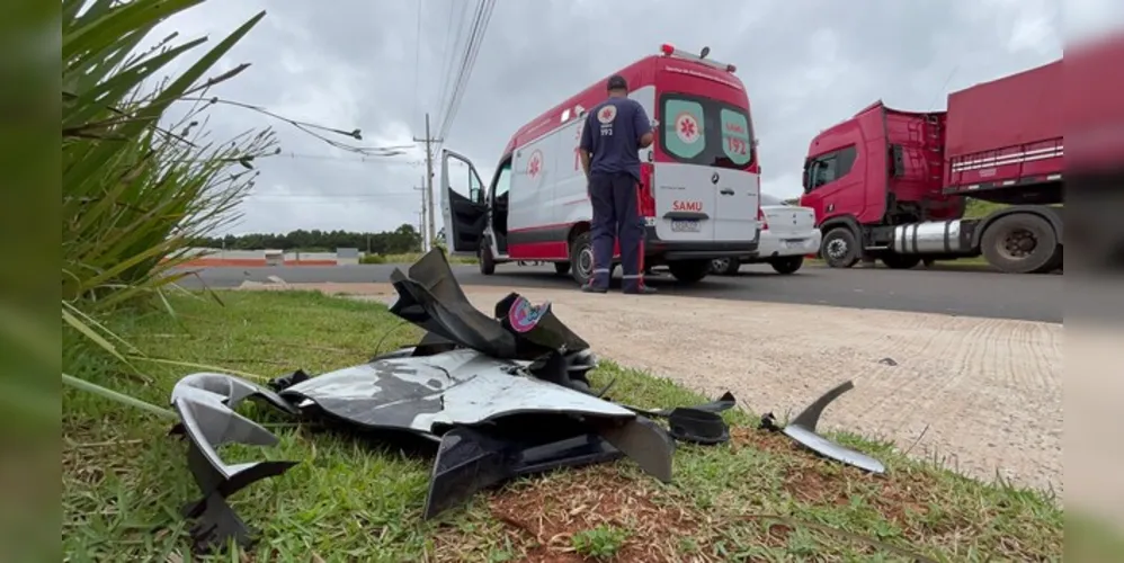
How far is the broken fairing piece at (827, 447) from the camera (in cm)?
116.8
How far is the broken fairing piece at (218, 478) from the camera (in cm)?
70.6
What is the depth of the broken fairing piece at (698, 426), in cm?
115.1
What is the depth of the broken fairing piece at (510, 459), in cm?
88.2
